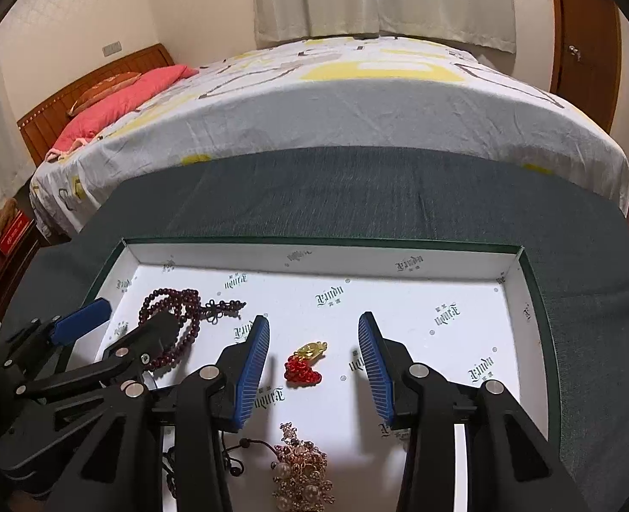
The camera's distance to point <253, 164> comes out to 0.347 meters.
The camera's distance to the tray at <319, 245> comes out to 0.164 meters.
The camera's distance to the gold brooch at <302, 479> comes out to 0.092 meters.
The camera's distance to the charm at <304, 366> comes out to 0.132 meters.
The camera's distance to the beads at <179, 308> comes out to 0.179 meters.
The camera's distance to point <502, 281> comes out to 0.151 meters.
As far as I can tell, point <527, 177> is 0.254 meters from the camera.
